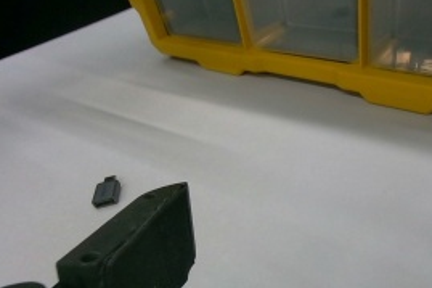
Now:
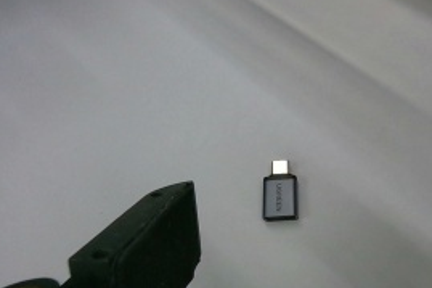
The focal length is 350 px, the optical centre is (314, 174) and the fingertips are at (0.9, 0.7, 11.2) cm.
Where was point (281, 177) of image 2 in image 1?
[108, 181]
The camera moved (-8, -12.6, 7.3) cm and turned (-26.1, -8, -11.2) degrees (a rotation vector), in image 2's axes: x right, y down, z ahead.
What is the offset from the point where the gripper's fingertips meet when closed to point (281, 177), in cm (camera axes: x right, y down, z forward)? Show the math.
Same point in image 1: (108, 181)
Lens distortion: small
With the camera's turn undone = (108, 181) rotated by (26.1, 8, 11.2) degrees = (168, -22)
Shift in y = -22 - 177 = -199 px
Pixels from centre = -22 - 174 = -196 px
Depth = (focal length * move down - pixels from centre * move ahead) / shift = (350 * (-12.6) - (-196) * 7.3) / (-199) = (-4410 - (-1430.8)) / (-199) = -2979.2 / (-199) = 15.0 cm
Right of the camera = (x - centre x) * depth / focal length = (281 - 314) * 15.0 / 350 = -1.4 cm
Down from the camera = (y - centre y) * depth / focal length = (177 - 174) * 15.0 / 350 = 0.1 cm
Offset = (right, down, depth) - fingertips = (-1.4, 0.1, 15.0) - (0.9, 0.7, 11.2) = (-2.3, -0.6, 3.8) cm
Between the fingers? no
